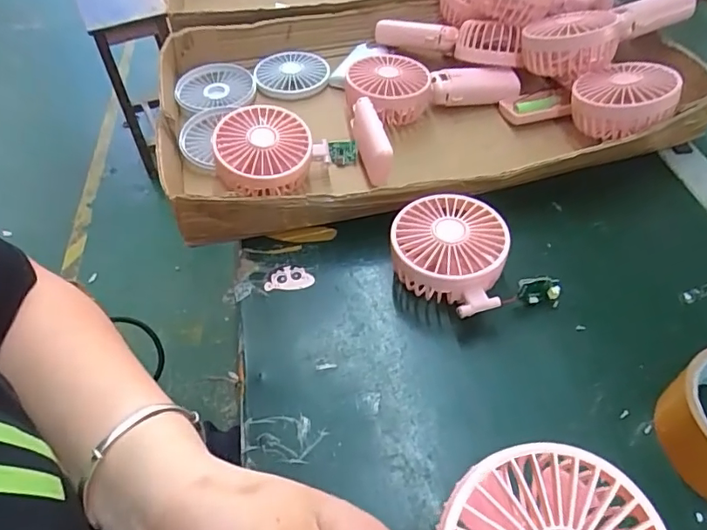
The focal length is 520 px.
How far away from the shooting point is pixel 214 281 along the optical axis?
1.325 m

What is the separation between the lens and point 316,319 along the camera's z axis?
0.401 m

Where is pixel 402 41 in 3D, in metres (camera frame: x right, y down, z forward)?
(0.057, -0.263, 0.611)

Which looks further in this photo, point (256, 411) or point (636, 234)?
point (636, 234)

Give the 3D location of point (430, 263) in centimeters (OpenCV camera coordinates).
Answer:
(5.8, -0.1, 39.0)

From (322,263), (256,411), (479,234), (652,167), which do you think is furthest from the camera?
(652,167)

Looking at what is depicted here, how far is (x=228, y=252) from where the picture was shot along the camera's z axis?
132.0 centimetres

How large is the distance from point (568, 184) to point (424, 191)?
162mm

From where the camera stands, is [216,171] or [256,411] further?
[216,171]

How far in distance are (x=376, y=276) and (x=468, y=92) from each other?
25.1 cm

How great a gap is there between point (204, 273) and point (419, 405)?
108.7cm

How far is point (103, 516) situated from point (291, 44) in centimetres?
55.6

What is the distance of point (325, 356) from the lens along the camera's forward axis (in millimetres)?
379

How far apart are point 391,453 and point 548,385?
0.392 ft

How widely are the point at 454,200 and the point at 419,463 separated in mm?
206

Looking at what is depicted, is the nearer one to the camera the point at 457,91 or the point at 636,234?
the point at 636,234

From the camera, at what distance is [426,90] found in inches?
21.00

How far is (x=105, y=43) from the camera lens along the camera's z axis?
1275 mm

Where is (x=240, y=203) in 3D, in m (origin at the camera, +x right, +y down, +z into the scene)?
(-0.091, -0.049, 0.417)

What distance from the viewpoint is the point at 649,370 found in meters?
0.360

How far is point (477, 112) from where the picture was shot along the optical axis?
55.2 centimetres

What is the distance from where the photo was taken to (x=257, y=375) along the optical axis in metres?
0.366

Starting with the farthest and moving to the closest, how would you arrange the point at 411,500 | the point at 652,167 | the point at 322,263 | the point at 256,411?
1. the point at 652,167
2. the point at 322,263
3. the point at 256,411
4. the point at 411,500
